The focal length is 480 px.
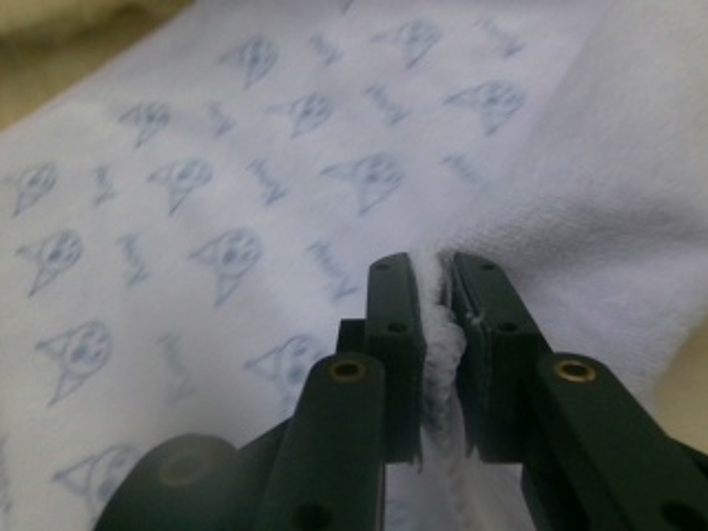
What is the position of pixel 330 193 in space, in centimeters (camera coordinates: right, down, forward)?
(-0.8, -2.7, 18.1)

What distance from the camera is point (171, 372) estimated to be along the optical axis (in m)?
0.145

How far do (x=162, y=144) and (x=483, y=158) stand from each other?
13.6cm

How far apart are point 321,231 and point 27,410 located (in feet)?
0.330

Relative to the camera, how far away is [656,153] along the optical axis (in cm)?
10.7

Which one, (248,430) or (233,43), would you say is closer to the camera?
(248,430)

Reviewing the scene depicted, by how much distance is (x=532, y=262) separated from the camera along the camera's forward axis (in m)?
0.113

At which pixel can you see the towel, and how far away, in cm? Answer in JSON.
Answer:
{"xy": [195, 200], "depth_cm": 19.2}

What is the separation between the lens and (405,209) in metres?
0.169

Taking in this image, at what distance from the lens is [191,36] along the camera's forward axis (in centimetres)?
25.7

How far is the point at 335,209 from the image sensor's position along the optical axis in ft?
0.580

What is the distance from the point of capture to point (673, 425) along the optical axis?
115 mm

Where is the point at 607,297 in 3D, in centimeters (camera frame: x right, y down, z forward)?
(5.6, 0.7, 10.2)

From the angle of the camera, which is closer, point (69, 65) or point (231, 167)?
point (231, 167)

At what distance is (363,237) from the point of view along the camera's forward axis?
0.547 ft

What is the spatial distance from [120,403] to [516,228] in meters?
0.116

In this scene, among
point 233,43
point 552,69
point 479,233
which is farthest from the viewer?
point 233,43

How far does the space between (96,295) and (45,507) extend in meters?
0.074
